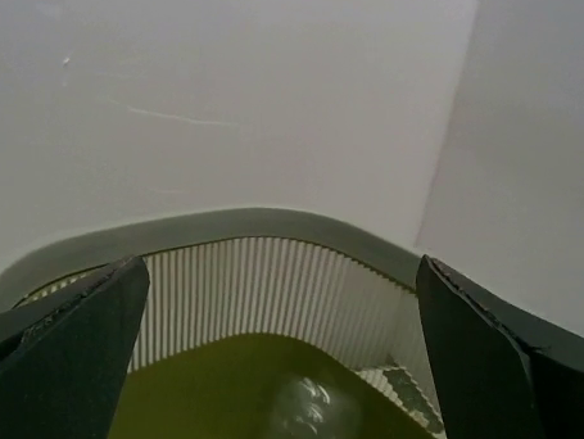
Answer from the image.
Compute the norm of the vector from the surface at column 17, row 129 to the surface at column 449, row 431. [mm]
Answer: I get 466 mm.
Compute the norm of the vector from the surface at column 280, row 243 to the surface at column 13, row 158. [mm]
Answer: I get 280 mm.
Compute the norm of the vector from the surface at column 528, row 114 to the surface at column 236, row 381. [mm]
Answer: I get 371 mm.
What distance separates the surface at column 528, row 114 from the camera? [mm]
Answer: I'd say 488 mm.
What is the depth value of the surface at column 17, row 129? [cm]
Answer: Its depth is about 46.0 cm.
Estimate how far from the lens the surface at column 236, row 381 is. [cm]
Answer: Around 39.6 cm.
